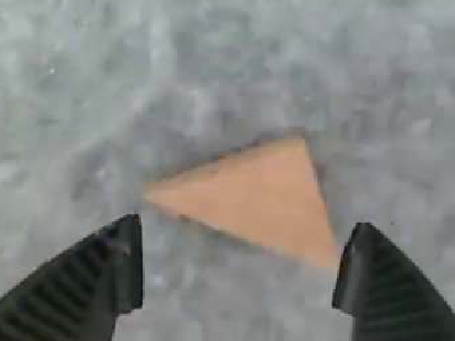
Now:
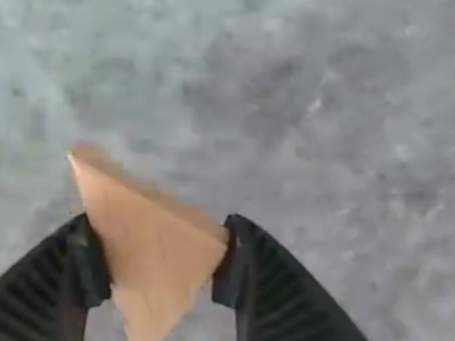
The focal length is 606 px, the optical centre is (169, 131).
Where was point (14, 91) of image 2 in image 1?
[105, 9]
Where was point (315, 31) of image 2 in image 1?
[438, 48]
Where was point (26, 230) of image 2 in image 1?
[56, 166]
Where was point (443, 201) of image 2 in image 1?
out of view
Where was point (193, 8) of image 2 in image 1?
out of view
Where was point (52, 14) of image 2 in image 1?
out of view
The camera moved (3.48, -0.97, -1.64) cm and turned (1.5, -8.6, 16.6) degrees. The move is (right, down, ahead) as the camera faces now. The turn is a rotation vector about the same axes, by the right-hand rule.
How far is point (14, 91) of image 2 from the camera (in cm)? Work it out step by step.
In image 1: (105, 9)
Lens distortion: small
With the camera's turn undone = (105, 9) rotated by (-1.5, 8.6, -16.6) degrees = (166, 36)
Disparity in x = 166 - 14 = 152 px
Pixels from centre = 166 - 169 = -3 px
Depth = (focal length * move right - pixels from centre * move ahead) / disparity = (606 * 3.48 - (-3) * (-1.64)) / 152 = (2108.88 - 4.92) / 152 = 2103.96 / 152 = 13.8 cm
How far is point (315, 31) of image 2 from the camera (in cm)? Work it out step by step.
In image 1: (438, 48)
Lens distortion: small
With the camera's turn undone = (438, 48) rotated by (-1.5, 8.6, -16.6) degrees = (516, -34)
Disparity in x = 516 - 315 = 201 px
Pixels from centre = 516 - 169 = 347 px
Depth = (focal length * move right - pixels from centre * move ahead) / disparity = (606 * 3.48 - 347 * (-1.64)) / 201 = (2108.88 - (-569.08)) / 201 = 2677.96 / 201 = 13.3 cm
